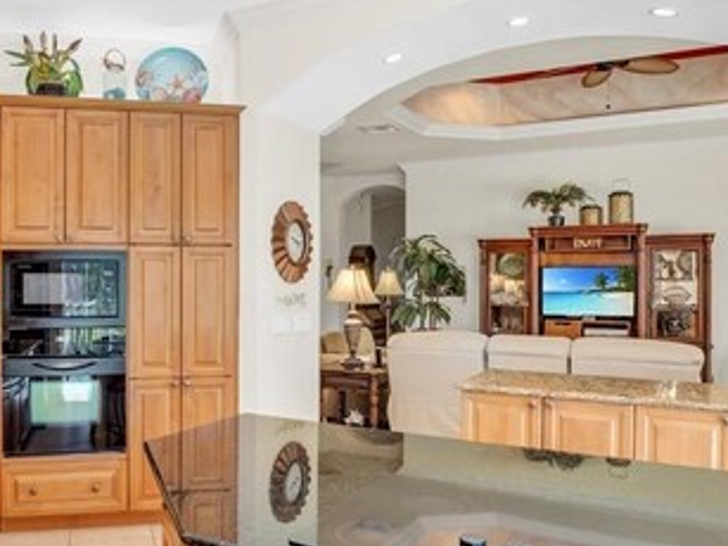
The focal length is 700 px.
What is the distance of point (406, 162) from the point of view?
8887 mm

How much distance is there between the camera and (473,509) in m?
1.67

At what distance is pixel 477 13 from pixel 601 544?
110 inches

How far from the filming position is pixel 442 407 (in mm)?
5568

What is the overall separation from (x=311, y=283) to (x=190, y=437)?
2277 millimetres

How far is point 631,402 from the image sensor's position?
3445 mm

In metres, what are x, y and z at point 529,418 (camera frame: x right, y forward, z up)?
(0.78, 3.61, -0.71)

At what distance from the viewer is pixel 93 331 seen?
3.73 m

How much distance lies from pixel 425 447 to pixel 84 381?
2294 mm

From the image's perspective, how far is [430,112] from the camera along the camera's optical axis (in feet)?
24.3

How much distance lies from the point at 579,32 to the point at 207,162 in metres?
2.11

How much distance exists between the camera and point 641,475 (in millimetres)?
2054

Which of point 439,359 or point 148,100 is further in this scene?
point 439,359

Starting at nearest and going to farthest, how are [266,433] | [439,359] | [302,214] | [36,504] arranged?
[266,433] < [36,504] < [302,214] < [439,359]

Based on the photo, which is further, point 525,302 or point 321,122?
point 525,302

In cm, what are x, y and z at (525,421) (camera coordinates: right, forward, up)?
(76, 362, -73)

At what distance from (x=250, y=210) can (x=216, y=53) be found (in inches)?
46.3

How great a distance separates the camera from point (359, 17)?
3.69 meters

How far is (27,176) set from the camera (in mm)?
3584

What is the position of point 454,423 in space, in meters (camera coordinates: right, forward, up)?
(0.64, 5.51, -1.15)

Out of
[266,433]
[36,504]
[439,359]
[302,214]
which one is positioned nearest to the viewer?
[266,433]

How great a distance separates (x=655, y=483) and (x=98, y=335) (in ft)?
9.38

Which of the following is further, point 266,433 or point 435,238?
point 435,238
